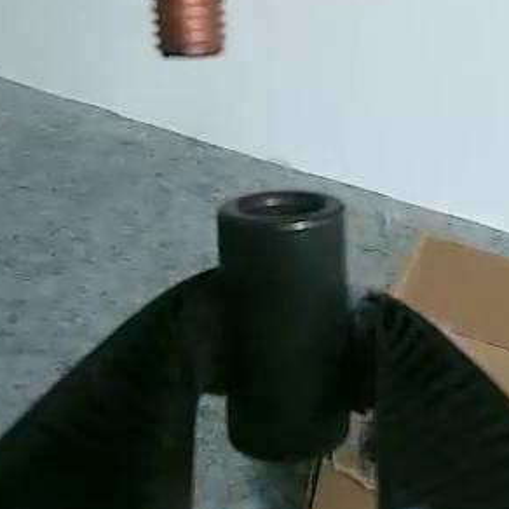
> how long the sleeve near (283, 321) in real life
(in cm)
4.1 cm.
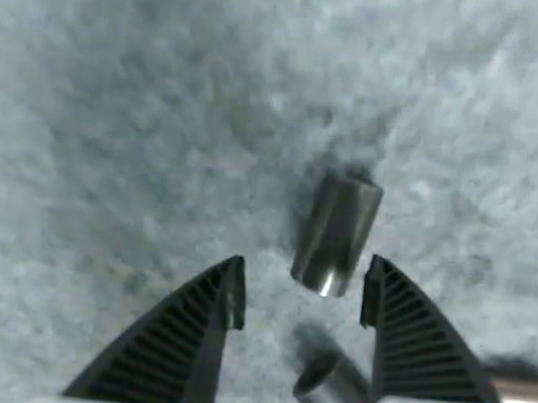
> how long the short dark sleeve near (337, 233) in real life
(in cm)
3.7 cm.
